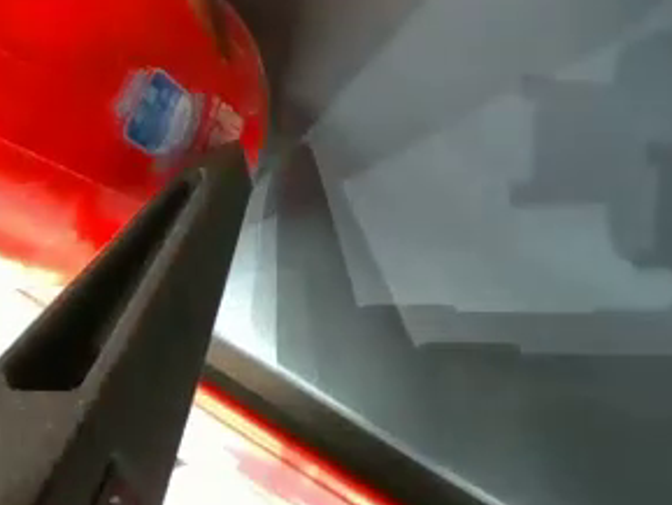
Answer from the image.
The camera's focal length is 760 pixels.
The point at (61, 396) is at a depth of 8 centimetres.
From the lens, the point at (408, 31) is about 15 centimetres away.
From where the picture was taken, the point at (556, 194) is about 14 centimetres away.
